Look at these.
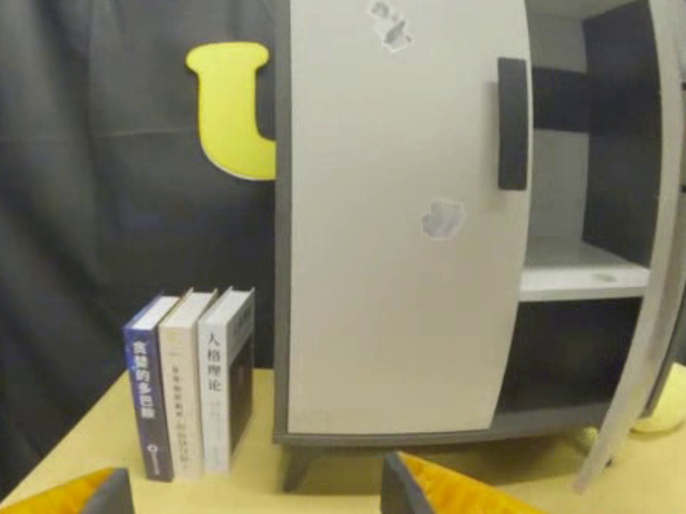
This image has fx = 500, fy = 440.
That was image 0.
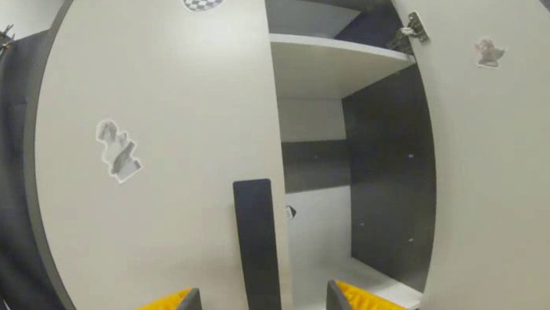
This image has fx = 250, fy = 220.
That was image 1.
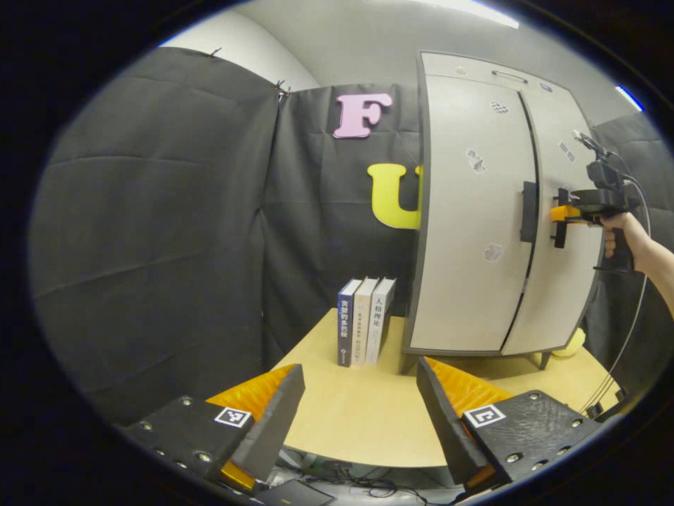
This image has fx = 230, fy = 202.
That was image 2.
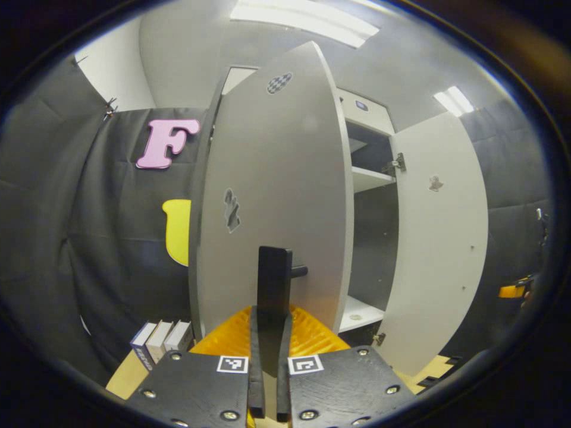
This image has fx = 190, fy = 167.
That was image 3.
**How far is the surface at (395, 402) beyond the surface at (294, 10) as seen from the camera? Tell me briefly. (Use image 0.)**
Around 107 mm deeper.

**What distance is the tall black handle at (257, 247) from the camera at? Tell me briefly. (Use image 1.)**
Depth: 181 mm.

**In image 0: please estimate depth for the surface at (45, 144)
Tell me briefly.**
It's roughly 865 mm from the lens.

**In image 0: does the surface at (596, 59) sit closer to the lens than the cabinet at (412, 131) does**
no

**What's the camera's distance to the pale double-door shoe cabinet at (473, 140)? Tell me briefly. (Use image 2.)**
I'd estimate 374 mm.

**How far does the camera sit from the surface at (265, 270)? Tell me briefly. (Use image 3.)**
The depth is 102 mm.

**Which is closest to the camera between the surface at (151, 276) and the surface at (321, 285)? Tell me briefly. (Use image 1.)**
The nearer one is the surface at (151, 276).

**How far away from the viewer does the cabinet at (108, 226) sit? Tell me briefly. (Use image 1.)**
The cabinet at (108, 226) sits about 179 mm away.

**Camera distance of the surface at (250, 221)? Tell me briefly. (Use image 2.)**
Roughly 959 mm.

